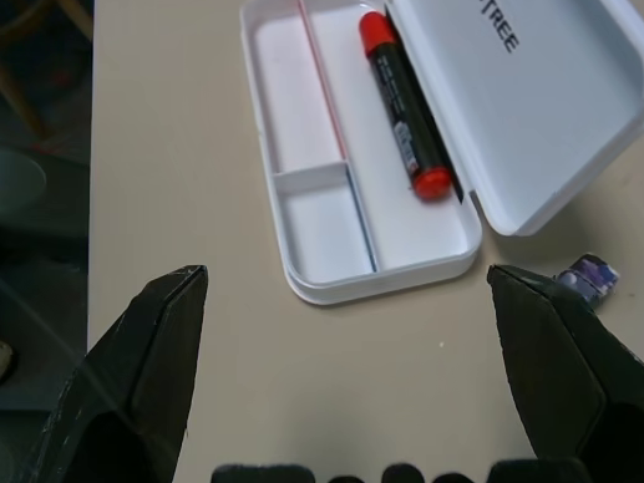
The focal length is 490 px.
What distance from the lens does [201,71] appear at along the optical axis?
0.31 metres

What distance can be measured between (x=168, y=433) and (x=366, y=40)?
24.1 cm

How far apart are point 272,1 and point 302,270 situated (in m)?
0.19

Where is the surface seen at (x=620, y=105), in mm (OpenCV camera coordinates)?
(91, -41, 151)

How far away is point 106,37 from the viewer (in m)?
0.33

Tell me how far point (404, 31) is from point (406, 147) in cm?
8.1

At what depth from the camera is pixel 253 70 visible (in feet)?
0.95

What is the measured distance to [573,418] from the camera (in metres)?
0.08

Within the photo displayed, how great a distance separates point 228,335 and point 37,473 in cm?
15.2

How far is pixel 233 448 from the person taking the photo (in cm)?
19.8

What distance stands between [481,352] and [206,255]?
136mm

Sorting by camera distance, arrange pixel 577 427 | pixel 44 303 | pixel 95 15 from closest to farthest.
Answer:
pixel 577 427
pixel 95 15
pixel 44 303

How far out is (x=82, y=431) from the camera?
75 mm

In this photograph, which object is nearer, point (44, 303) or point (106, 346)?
point (106, 346)

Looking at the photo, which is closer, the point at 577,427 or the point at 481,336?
the point at 577,427

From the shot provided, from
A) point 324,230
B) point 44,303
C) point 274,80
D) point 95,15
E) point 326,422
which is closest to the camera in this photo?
point 326,422

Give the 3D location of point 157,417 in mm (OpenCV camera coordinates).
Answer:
(-32, 34, 93)

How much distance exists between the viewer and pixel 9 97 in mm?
1335

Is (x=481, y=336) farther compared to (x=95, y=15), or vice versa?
(x=95, y=15)

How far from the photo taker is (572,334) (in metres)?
0.09

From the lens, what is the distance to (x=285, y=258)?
0.714 feet

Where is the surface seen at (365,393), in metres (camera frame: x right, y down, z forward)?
(0.018, 0.064, 0.205)

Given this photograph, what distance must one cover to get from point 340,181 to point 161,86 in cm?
14.0
